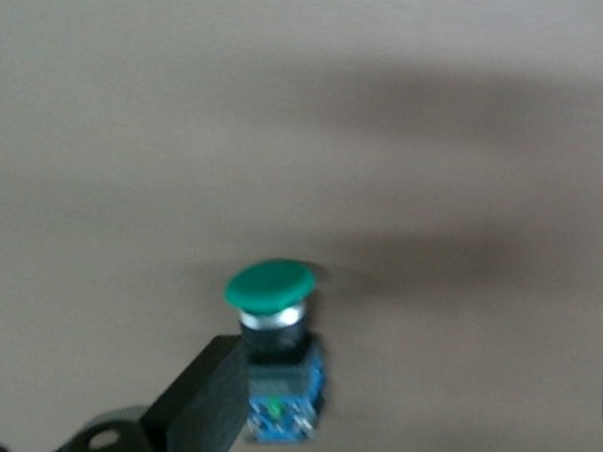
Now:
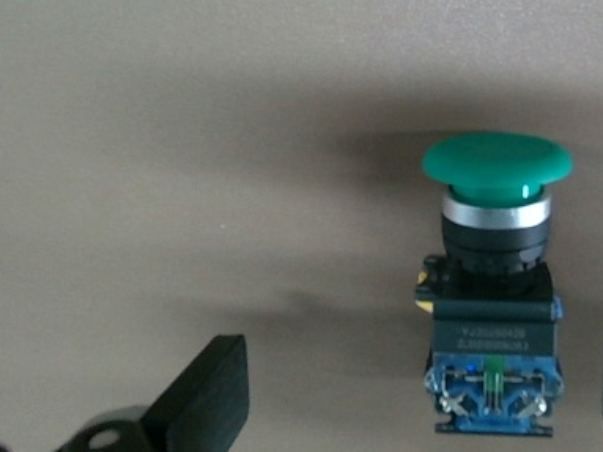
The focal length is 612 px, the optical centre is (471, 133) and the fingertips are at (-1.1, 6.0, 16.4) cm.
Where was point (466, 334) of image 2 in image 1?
[255, 387]
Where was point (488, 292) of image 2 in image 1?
[273, 359]
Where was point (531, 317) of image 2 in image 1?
[291, 375]
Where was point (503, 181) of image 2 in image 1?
[266, 302]
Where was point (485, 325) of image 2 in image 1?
[265, 381]
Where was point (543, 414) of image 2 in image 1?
[312, 430]
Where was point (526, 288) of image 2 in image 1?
[295, 355]
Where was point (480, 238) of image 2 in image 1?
[257, 335]
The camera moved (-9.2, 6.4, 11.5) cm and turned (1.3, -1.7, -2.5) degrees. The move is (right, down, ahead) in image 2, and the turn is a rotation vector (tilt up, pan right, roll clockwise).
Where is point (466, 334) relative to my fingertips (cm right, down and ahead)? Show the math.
Same point in image 1: (255, 387)
Lens distortion: small
Corrected for the turn = (255, 387) rotated by (-1.3, 1.7, 2.5) degrees = (262, 391)
Disparity in x = 262 - 466 = -204 px
Pixels from centre = 262 - 471 = -209 px
Depth = (focal length * move right - pixels from centre * move ahead) / disparity = (612 * (-9.2) - (-209) * 11.5) / (-204) = (-5630.4 - (-2403.5)) / (-204) = -3226.9 / (-204) = 15.8 cm
Right of the camera = (x - centre x) * depth / focal length = (466 - 471) * 15.8 / 612 = -0.1 cm
Down from the camera = (y - centre y) * depth / focal length = (334 - 133) * 15.8 / 612 = 5.2 cm
From the fingertips = (right, down, depth) - fingertips = (-0.1, 5.2, 15.8) - (-1.1, 6.0, 16.4) = (1.0, -0.8, -0.6) cm
If I closed now, would that point be between the fingertips? yes
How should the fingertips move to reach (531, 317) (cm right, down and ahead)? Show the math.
Same point in image 1: (291, 375)
Lens distortion: small
Corrected for the turn = (291, 375) rotated by (-1.3, 1.7, 2.5) degrees = (298, 381)
Disparity in x = 298 - 531 = -233 px
Pixels from centre = 298 - 471 = -173 px
Depth = (focal length * move right - pixels from centre * move ahead) / disparity = (612 * (-9.2) - (-173) * 11.5) / (-233) = (-5630.4 - (-1989.5)) / (-233) = -3640.9 / (-233) = 15.6 cm
Right of the camera = (x - centre x) * depth / focal length = (531 - 471) * 15.6 / 612 = 1.5 cm
Down from the camera = (y - centre y) * depth / focal length = (317 - 133) * 15.6 / 612 = 4.7 cm
From the fingertips = (right, down, depth) - fingertips = (1.5, 4.7, 15.6) - (-1.1, 6.0, 16.4) = (2.6, -1.3, -0.8) cm
If I closed now, would that point be between the fingertips? maybe
